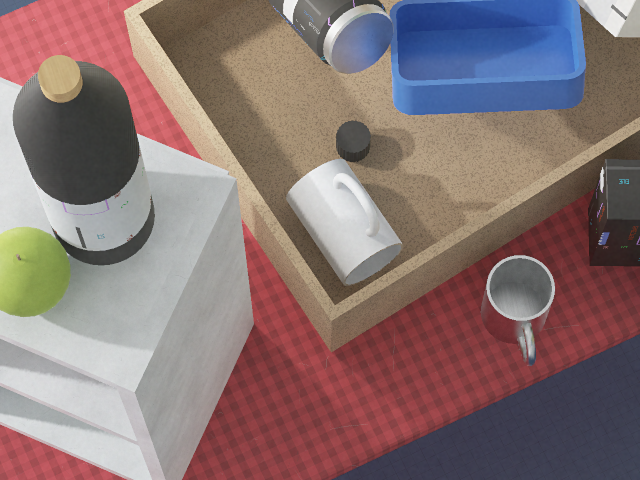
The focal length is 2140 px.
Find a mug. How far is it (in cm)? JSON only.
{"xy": [518, 302], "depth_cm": 225.1}
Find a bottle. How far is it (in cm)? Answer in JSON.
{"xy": [85, 160], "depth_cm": 157.2}
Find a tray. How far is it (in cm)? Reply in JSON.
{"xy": [486, 56], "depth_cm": 223.7}
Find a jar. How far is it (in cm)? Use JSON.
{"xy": [340, 30], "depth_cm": 214.9}
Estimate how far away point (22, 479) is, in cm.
219.8
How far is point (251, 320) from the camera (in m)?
2.22
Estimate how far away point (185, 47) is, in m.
2.35
